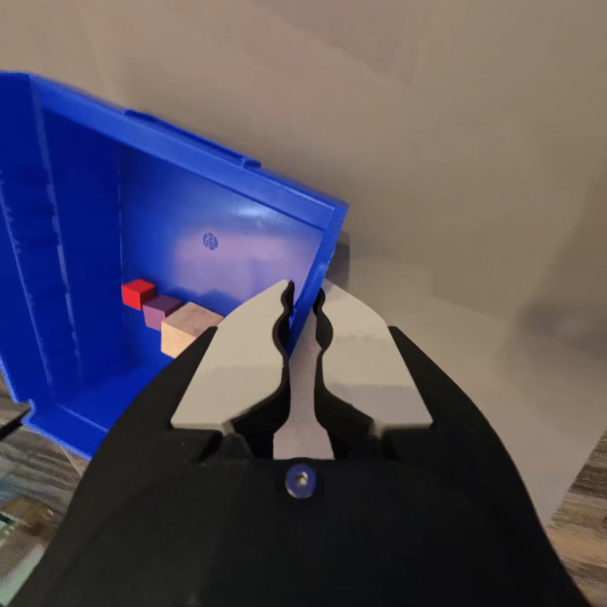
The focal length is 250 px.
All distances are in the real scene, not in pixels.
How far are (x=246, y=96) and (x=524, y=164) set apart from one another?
17.5 cm

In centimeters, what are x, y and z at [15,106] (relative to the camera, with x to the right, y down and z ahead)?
(-16.2, -11.1, 14.3)

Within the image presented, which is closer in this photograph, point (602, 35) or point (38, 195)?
point (602, 35)

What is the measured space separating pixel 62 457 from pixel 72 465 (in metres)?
0.136

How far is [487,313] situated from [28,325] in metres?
0.359

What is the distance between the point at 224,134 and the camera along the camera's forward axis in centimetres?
18.2

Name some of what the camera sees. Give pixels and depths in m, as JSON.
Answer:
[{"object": "bench", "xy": [460, 229], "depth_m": 0.168}, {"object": "blue bin", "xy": [82, 229], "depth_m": 0.207}]

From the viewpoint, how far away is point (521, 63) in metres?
0.129

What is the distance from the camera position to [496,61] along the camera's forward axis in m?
0.131

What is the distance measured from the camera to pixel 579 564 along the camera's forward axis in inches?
49.93

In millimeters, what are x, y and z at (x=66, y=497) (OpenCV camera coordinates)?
(-2908, 2381, 3121)

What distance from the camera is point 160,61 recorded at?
0.173 metres

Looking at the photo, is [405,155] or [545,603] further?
[405,155]

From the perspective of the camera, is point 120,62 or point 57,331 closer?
point 120,62

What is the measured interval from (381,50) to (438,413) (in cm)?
18.5

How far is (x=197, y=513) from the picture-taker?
0.146 feet

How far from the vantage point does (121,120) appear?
0.129 m

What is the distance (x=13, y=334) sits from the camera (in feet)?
0.659
